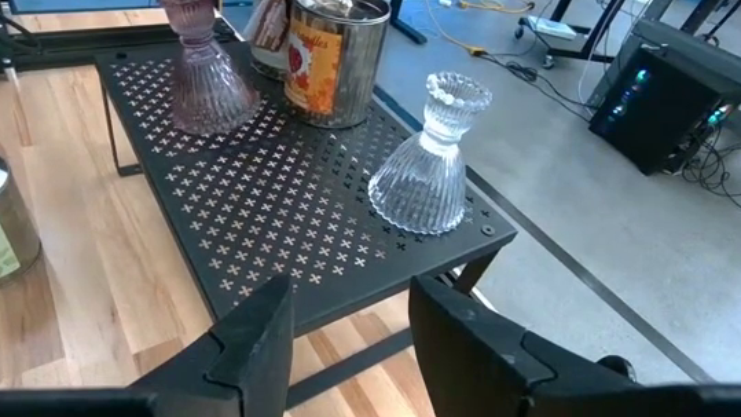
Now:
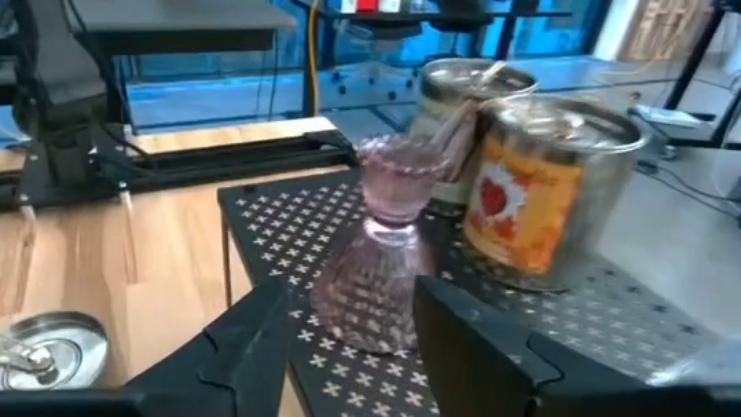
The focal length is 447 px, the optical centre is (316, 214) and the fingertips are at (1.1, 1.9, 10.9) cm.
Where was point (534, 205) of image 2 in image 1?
[316, 63]
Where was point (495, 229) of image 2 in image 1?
[297, 82]
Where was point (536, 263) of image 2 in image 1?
[324, 106]
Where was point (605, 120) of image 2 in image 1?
[369, 3]
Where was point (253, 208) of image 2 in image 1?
[124, 70]
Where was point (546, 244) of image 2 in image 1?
[327, 91]
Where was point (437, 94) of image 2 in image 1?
out of view
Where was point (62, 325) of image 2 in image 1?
out of view
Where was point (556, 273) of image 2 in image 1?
[338, 114]
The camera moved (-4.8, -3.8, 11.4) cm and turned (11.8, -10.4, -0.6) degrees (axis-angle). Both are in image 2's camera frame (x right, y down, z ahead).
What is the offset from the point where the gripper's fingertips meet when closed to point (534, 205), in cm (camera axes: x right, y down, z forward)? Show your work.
In image 1: (316, 63)
Lens distortion: small
With the camera's turn undone = (316, 63) rotated by (-11.8, 10.4, 0.6) degrees = (397, 159)
Shift in x = 397 - 534 = -137 px
Pixels from centre = 397 - 316 = 81 px
Depth = (focal length · move right - pixels from centre · move ahead) / shift = (447 · (-4.8) - 81 · 11.4) / (-137) = (-2145.6 - 923.4) / (-137) = -3069 / (-137) = 22.4 cm
Right of the camera = (x - centre x) · depth / focal length = (534 - 316) · 22.4 / 447 = 10.9 cm
Down from the camera = (y - centre y) · depth / focal length = (205 - 214) · 22.4 / 447 = -0.5 cm
Offset = (right, down, depth) - fingertips = (10.9, -0.5, 22.4) - (1.1, 1.9, 10.9) = (9.8, -2.4, 11.5) cm
Between the fingers? no
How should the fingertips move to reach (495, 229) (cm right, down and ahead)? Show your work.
In image 1: (297, 82)
Lens distortion: small
With the camera's turn undone = (297, 82) rotated by (-11.8, 10.4, 0.6) degrees = (379, 177)
Shift in x = 379 - 495 = -116 px
Pixels from centre = 379 - 316 = 63 px
Depth = (focal length · move right - pixels from centre · move ahead) / shift = (447 · (-4.8) - 63 · 11.4) / (-116) = (-2145.6 - 718.2) / (-116) = -2863.8 / (-116) = 24.7 cm
Right of the camera = (x - centre x) · depth / focal length = (495 - 316) · 24.7 / 447 = 9.9 cm
Down from the camera = (y - centre y) · depth / focal length = (229 - 214) · 24.7 / 447 = 0.8 cm
Offset = (right, down, depth) - fingertips = (9.9, 0.8, 24.7) - (1.1, 1.9, 10.9) = (8.8, -1.1, 13.8) cm
Between the fingers? no
